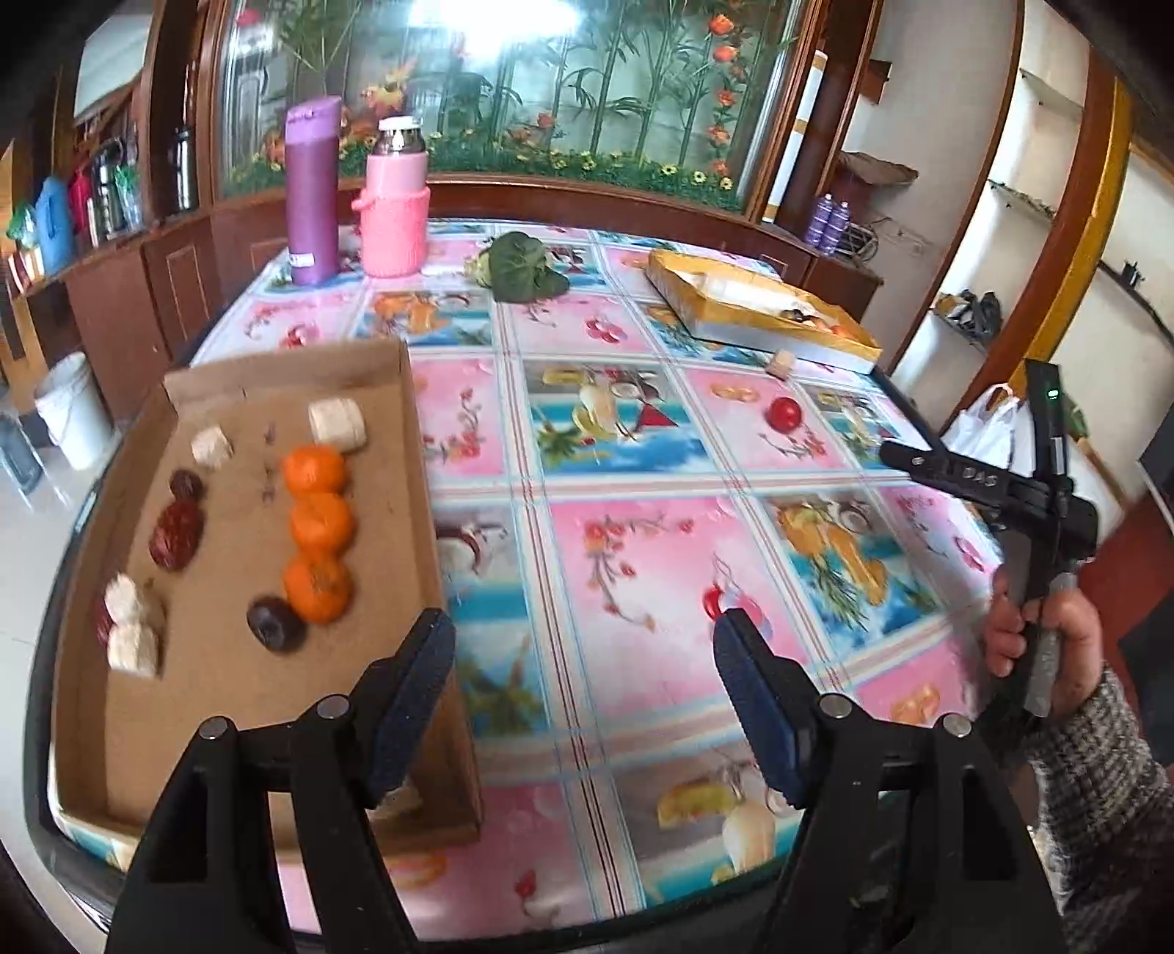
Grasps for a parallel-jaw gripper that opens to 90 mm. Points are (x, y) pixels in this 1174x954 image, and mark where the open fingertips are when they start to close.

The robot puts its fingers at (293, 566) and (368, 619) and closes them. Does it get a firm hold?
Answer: Yes

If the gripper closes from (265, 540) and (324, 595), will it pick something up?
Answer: No

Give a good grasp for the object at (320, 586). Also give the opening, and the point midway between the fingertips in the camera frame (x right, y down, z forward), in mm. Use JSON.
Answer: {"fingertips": [[271, 562], [359, 662]], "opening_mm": 73, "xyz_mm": [-125, 53, 174]}

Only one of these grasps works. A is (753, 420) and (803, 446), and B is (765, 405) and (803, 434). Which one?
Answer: B

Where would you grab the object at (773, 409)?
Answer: [[752, 395], [808, 450]]

